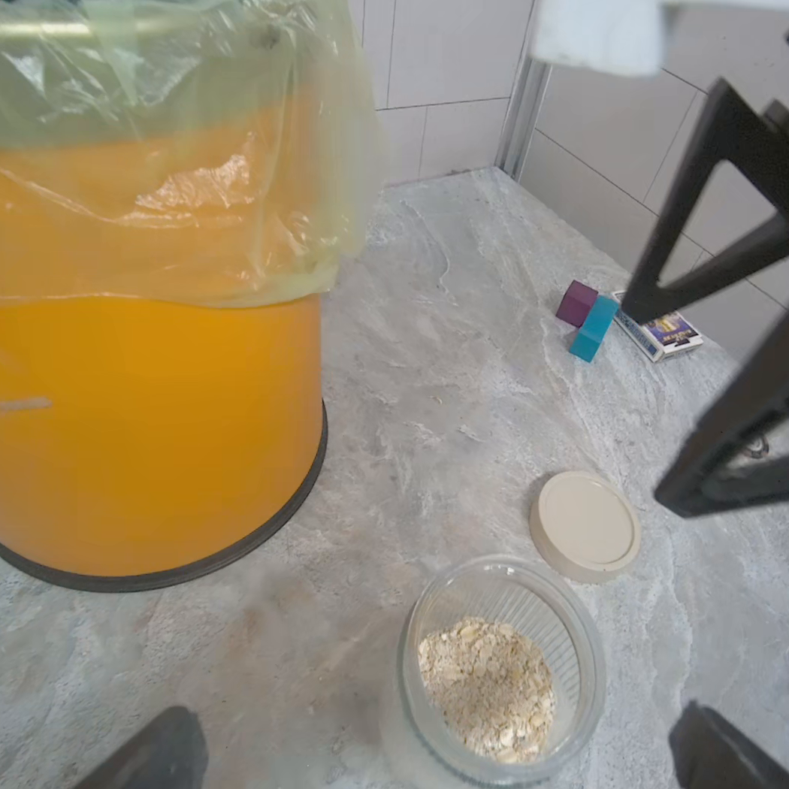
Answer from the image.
* **fingertip centering move for the yellowish liner at (15, 65):** Left 3.8 inches, up 4.2 inches
* **gripper advance to level with the yellowish liner at (15, 65):** 3.0 inches
